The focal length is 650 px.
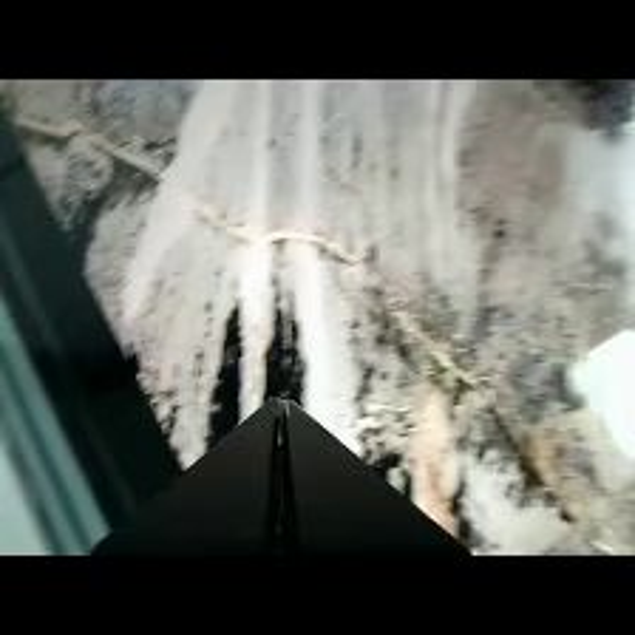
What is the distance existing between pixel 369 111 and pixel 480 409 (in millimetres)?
246

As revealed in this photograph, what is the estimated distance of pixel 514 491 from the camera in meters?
0.421

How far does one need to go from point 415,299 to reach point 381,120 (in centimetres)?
14.8

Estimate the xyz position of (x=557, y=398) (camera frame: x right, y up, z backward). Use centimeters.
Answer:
(18.6, -3.1, -43.2)

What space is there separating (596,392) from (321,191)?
0.798 ft

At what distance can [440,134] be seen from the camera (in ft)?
1.636

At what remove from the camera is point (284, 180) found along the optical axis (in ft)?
1.683

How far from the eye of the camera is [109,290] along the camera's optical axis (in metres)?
0.527

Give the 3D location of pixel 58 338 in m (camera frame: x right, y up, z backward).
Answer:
(-0.177, 0.011, -0.528)

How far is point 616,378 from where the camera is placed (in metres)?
0.427

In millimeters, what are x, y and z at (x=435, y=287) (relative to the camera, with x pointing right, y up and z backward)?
(115, 46, -468)

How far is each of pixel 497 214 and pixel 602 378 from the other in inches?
5.41

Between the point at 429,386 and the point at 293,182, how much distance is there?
192mm

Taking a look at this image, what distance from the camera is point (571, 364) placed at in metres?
0.436

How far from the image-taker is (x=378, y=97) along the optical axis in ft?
1.669

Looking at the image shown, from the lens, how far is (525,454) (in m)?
0.426

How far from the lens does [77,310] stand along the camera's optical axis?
0.530 m

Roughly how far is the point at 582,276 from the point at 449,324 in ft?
0.314
